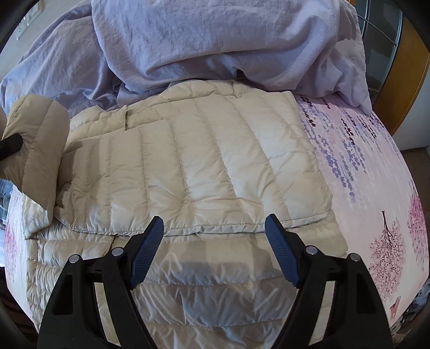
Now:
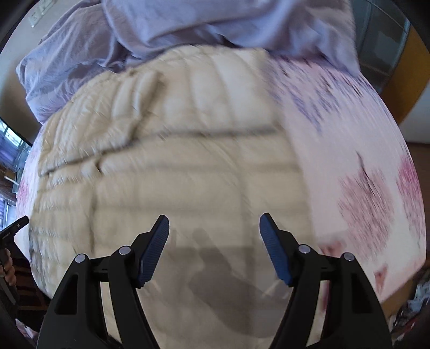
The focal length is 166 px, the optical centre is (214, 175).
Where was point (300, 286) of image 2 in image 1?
on the gripper
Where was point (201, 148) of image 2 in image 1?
[255, 252]
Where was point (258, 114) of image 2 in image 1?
[312, 199]
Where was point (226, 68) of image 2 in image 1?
[263, 126]
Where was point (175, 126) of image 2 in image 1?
[212, 217]
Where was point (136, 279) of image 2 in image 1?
on the gripper
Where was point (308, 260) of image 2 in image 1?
on the gripper
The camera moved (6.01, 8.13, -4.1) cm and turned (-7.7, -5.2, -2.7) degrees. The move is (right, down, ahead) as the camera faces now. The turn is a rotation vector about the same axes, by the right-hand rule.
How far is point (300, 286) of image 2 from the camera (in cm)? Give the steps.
In image 1: it moves with the camera, so can't triangulate
Depth: about 5.0 cm
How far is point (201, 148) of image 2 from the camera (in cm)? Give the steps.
In image 1: (255, 252)
Lens distortion: too large to triangulate
Depth: about 17.8 cm
